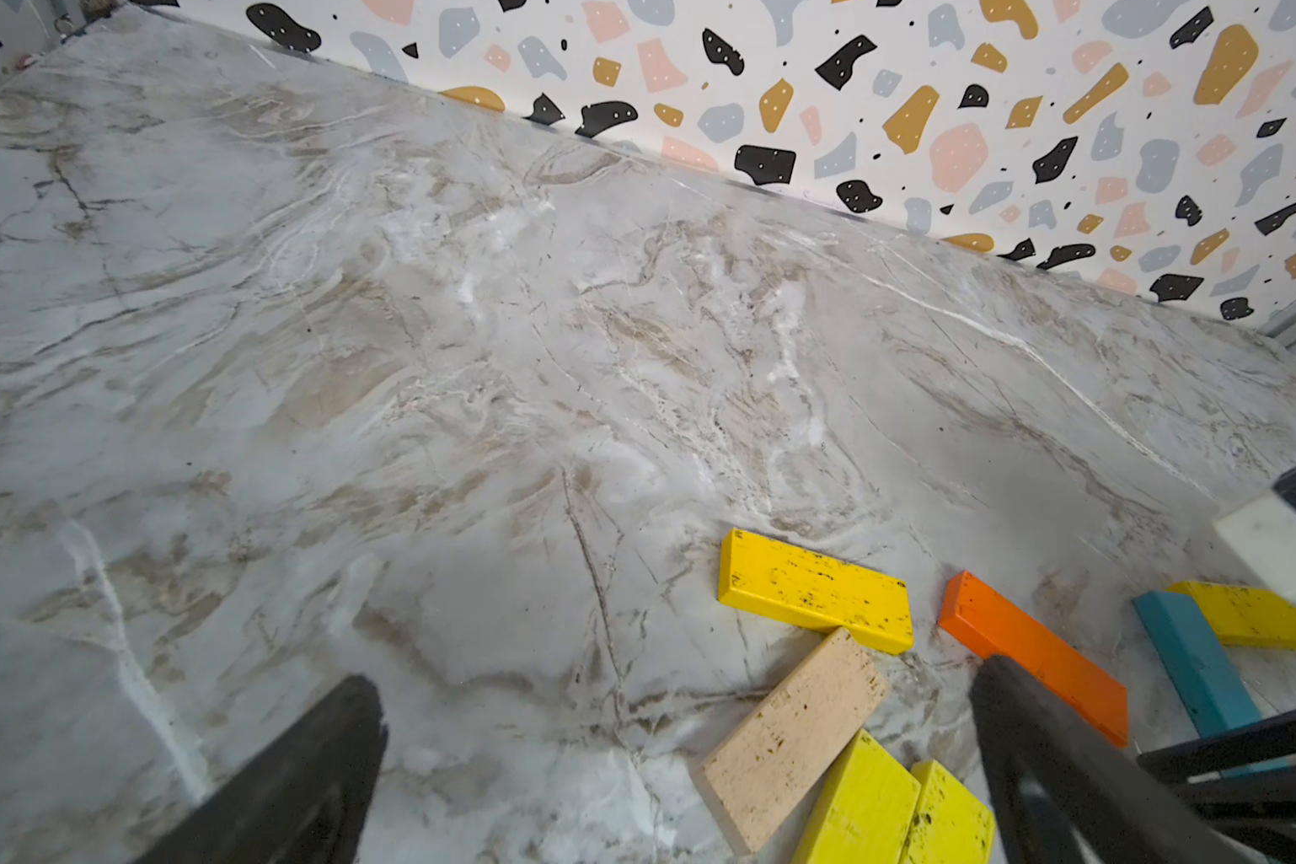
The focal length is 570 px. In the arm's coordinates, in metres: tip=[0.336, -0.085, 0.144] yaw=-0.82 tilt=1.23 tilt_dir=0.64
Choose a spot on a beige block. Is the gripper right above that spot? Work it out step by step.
Beige block: at (775, 756)
Where the gripper would land: (538, 819)
Offset right in the image ≈ 0.083 m
Offset up in the image ≈ 0.018 m
Image right, in the arm's axes = (cos(yaw), sin(yaw)) = (cos(-0.82), sin(-0.82)) = (0.682, -0.731)
Image up, in the arm's axes = (-sin(yaw), cos(yaw)) = (0.731, 0.682)
Move = offset right * image right + offset up * image up = 0.083 * (0.682, -0.731) + 0.018 * (0.731, 0.682) = (0.070, -0.048) m
Goal = tip + move = (0.336, -0.085) + (0.070, -0.048) = (0.406, -0.133) m
Length of the move = sqrt(0.070^2 + (-0.048)^2) = 0.085 m
Lined up (within 0.02 m)? 0.085 >= 0.02, so no
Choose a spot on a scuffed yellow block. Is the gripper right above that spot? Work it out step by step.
Scuffed yellow block: at (859, 819)
Where the gripper would land: (538, 819)
Offset right in the image ≈ 0.116 m
Offset up in the image ≈ 0.003 m
Image right, in the arm's axes = (cos(yaw), sin(yaw)) = (cos(-0.82), sin(-0.82)) = (0.682, -0.731)
Image up, in the arm's axes = (-sin(yaw), cos(yaw)) = (0.731, 0.682)
Move = offset right * image right + offset up * image up = 0.116 * (0.682, -0.731) + 0.003 * (0.731, 0.682) = (0.081, -0.083) m
Goal = tip + move = (0.336, -0.085) + (0.081, -0.083) = (0.417, -0.168) m
Length of the move = sqrt(0.081^2 + (-0.083)^2) = 0.116 m
Lined up (within 0.02 m)? 0.116 >= 0.02, so no
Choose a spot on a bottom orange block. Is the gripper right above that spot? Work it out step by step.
Bottom orange block: at (982, 619)
Where the gripper would land: (538, 819)
Offset right in the image ≈ 0.200 m
Offset up in the image ≈ 0.077 m
Image right, in the arm's axes = (cos(yaw), sin(yaw)) = (cos(-0.82), sin(-0.82)) = (0.682, -0.731)
Image up, in the arm's axes = (-sin(yaw), cos(yaw)) = (0.731, 0.682)
Move = offset right * image right + offset up * image up = 0.200 * (0.682, -0.731) + 0.077 * (0.731, 0.682) = (0.193, -0.094) m
Goal = tip + move = (0.336, -0.085) + (0.193, -0.094) = (0.529, -0.179) m
Length of the move = sqrt(0.193^2 + (-0.094)^2) = 0.215 m
Lined up (within 0.02 m)? 0.215 >= 0.02, so no
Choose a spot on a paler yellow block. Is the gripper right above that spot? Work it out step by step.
Paler yellow block: at (792, 584)
Where the gripper would land: (538, 819)
Offset right in the image ≈ 0.099 m
Offset up in the image ≈ 0.081 m
Image right, in the arm's axes = (cos(yaw), sin(yaw)) = (cos(-0.82), sin(-0.82)) = (0.682, -0.731)
Image up, in the arm's axes = (-sin(yaw), cos(yaw)) = (0.731, 0.682)
Move = offset right * image right + offset up * image up = 0.099 * (0.682, -0.731) + 0.081 * (0.731, 0.682) = (0.127, -0.017) m
Goal = tip + move = (0.336, -0.085) + (0.127, -0.017) = (0.463, -0.102) m
Length of the move = sqrt(0.127^2 + (-0.017)^2) = 0.128 m
Lined up (within 0.02 m)? 0.128 >= 0.02, so no
